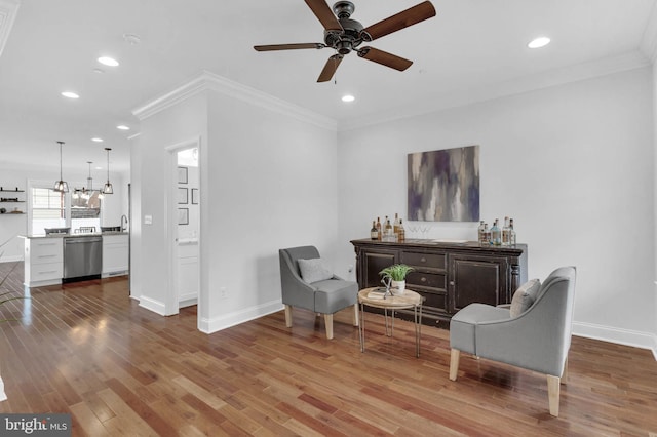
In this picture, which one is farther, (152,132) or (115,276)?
(115,276)

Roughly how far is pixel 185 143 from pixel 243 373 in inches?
109

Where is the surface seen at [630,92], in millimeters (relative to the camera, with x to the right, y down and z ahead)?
(2982, -1240, 3295)

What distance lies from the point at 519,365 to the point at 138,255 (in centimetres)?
520

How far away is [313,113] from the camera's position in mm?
5031

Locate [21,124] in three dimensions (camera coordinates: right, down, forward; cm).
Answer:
(-501, -153, 545)

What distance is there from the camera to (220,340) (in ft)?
11.6

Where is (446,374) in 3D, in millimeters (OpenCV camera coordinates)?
(968, 1289, 2750)

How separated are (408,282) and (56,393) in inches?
138

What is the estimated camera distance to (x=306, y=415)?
221 centimetres

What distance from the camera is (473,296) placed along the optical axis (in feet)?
12.0

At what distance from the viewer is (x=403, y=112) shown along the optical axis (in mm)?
4766

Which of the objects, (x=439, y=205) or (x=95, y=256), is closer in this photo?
(x=439, y=205)

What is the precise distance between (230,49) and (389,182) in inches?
110

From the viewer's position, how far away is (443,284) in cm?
387

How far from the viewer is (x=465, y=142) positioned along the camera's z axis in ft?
14.0

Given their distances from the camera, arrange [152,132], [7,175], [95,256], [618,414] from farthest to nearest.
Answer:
1. [7,175]
2. [95,256]
3. [152,132]
4. [618,414]

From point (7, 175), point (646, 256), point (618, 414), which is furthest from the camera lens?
point (7, 175)

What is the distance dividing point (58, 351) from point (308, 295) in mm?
2502

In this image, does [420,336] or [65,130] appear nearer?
[420,336]

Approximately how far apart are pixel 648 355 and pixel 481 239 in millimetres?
1735

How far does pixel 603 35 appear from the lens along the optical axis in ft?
9.50

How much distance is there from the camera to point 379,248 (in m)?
4.36
